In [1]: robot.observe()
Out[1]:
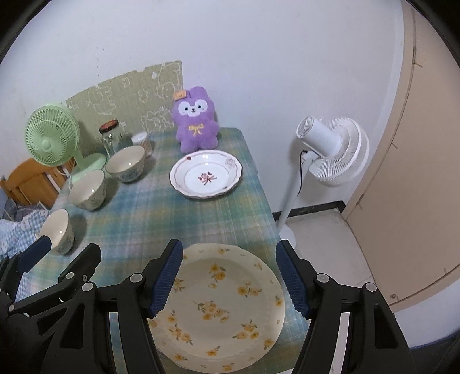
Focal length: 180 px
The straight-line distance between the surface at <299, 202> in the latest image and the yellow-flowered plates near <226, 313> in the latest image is 1008 millimeters.
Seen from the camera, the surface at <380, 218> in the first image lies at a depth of 804 millimeters.
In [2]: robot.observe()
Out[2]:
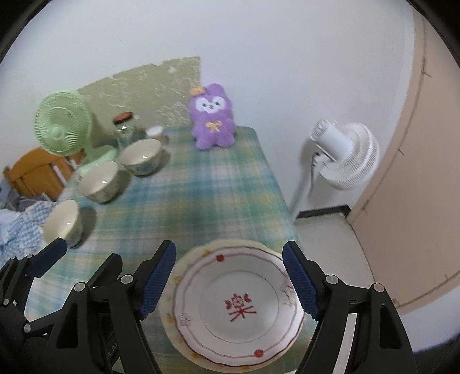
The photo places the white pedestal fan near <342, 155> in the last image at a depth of 532 millimeters.
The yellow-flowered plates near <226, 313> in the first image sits 225 millimeters from the camera.
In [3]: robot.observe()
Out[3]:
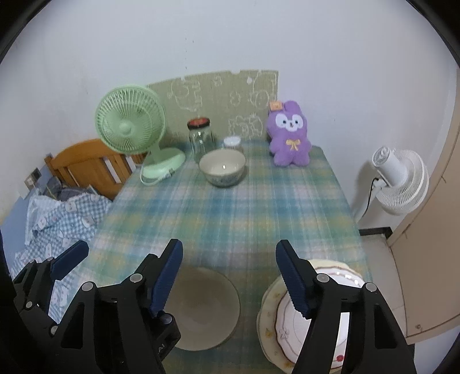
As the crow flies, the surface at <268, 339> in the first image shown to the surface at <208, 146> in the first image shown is 496 millimeters.
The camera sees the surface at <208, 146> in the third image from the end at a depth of 518 millimeters.
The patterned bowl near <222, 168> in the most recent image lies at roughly 496 millimeters from the camera.
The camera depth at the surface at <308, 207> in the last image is 407 millimeters.
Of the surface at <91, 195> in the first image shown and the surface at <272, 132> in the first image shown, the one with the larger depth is the surface at <272, 132> in the first image shown.
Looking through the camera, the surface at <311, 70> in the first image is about 487 millimeters away.
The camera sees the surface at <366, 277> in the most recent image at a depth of 255 millimeters.
